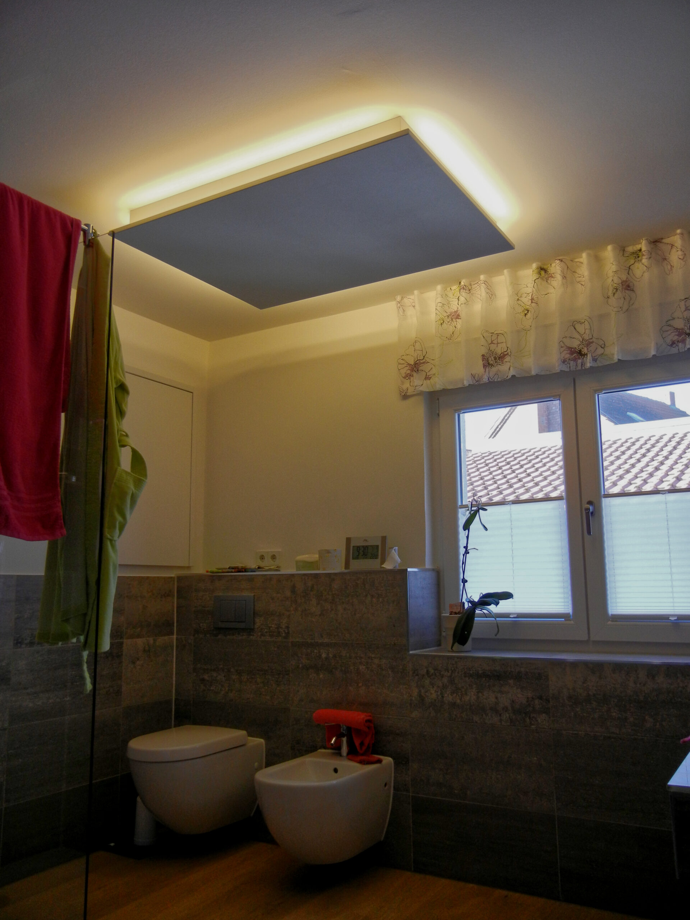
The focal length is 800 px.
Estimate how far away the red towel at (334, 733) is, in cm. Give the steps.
Edges: (314, 721), (373, 721)
Real size ≈ 24.8 cm
Apparent size = 373 − 314 = 59 px
Distance from the camera = focal length × real size ÷ apparent size = 800 × 24.8 ÷ 59 = 336.3 cm
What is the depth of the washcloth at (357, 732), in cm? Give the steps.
Edges: (313, 720), (373, 720)
Real size ≈ 25.1 cm
Apparent size = 373 − 313 = 60 px
Distance from the camera = focal length × real size ÷ apparent size = 800 × 25.1 ÷ 60 = 334.7 cm
